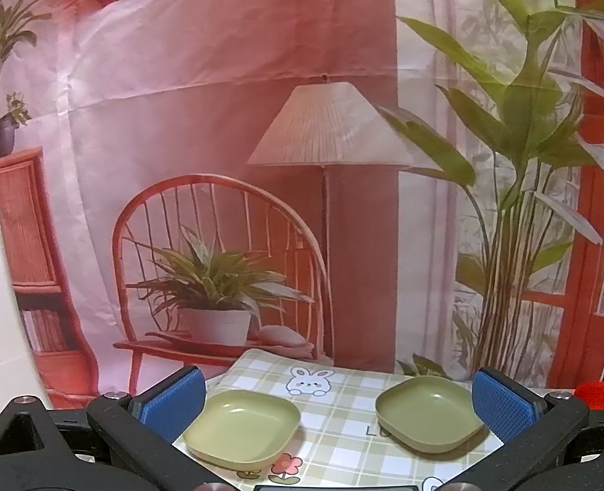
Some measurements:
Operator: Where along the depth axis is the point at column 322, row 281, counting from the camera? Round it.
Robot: 70 cm
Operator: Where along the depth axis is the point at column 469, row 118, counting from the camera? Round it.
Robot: 55 cm
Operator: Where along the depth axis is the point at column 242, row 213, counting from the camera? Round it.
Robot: 67 cm
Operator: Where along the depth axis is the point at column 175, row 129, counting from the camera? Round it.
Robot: 64 cm
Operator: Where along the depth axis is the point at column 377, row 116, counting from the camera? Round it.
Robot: 58 cm
